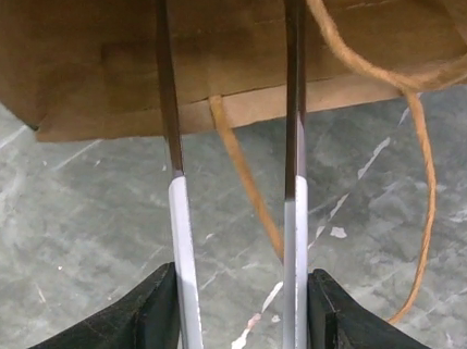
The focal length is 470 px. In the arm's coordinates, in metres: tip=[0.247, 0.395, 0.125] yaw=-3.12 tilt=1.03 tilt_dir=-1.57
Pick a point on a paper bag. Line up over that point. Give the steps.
Paper bag: pixel (48, 24)
Where the gripper would land: (246, 286)
Gap right in the image ≈ -0.076 m
Gap up in the image ≈ 0.097 m
Image right, in the arm's axes = (cos(yaw), sin(yaw)) = (cos(-3.12), sin(-3.12)) = (-1.000, -0.022)
Image up, in the arm's axes = (-sin(yaw), cos(yaw)) = (0.022, -1.000)
Move = gap right × image right + gap up × image up = -0.076 × (-1.000, -0.022) + 0.097 × (0.022, -1.000) = (0.078, -0.095) m
Target = tip + move = (0.247, 0.395) + (0.078, -0.095) = (0.325, 0.300) m
Length of the move = √(0.078² + (-0.095)²) = 0.123 m
Lined up before the move (within 0.02 m)? 0.123 ≥ 0.02, so no
